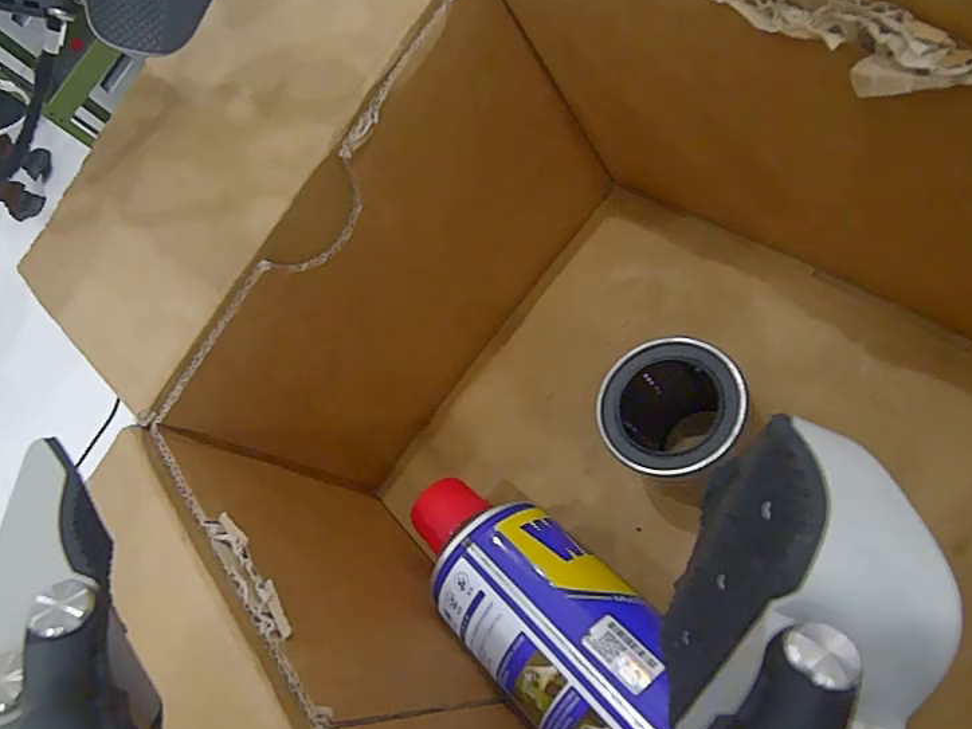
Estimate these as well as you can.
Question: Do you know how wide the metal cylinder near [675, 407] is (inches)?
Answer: 2.0 in.

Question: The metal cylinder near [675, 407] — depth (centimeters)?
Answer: 25.7 cm.

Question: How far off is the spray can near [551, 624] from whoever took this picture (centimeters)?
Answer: 23.1 cm.

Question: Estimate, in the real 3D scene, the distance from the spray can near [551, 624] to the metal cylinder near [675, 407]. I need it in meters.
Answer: 0.101 m.

